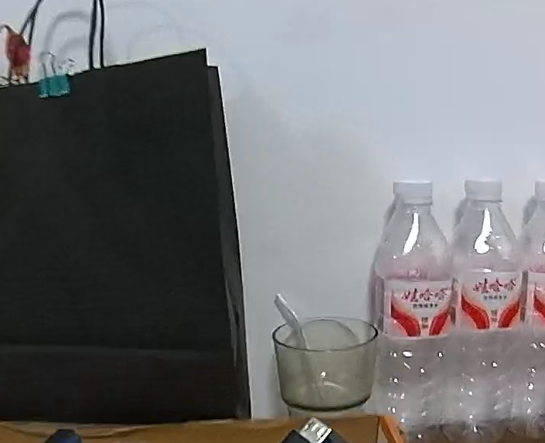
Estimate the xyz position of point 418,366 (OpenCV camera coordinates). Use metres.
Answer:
(0.122, 0.115, 0.453)

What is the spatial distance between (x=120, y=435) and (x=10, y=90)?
0.27m

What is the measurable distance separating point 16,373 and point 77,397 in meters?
0.05

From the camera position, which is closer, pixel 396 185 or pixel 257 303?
pixel 396 185

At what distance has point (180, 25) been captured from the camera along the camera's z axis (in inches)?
18.60

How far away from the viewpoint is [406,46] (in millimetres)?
470

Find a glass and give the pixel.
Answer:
(324, 363)

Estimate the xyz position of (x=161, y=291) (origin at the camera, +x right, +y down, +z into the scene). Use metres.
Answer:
(-0.075, 0.047, 0.383)

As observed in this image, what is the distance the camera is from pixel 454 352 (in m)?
0.45

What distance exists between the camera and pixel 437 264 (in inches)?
17.51

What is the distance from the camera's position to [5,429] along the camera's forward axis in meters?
0.38

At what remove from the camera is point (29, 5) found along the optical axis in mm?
469

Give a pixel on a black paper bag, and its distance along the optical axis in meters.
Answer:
[79, 258], 0.390 meters

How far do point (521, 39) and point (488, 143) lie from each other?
0.337 ft

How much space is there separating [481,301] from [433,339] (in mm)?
50

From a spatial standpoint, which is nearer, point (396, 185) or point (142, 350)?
point (142, 350)

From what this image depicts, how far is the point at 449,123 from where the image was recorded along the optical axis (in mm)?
479

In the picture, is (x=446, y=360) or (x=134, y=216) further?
(x=446, y=360)

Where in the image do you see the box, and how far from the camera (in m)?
(390,436), 0.354 m

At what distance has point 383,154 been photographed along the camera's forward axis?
485mm
